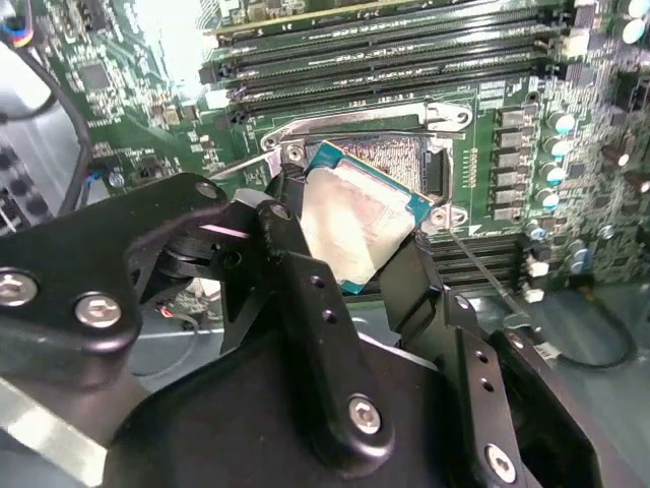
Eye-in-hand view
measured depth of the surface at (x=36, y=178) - 23.4 cm
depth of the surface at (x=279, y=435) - 6.0 cm
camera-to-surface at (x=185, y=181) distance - 10.1 cm
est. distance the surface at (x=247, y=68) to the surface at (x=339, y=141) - 5.3 cm
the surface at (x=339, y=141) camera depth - 19.6 cm
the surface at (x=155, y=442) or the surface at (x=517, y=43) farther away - The surface at (x=517, y=43)
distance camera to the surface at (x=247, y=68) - 17.9 cm
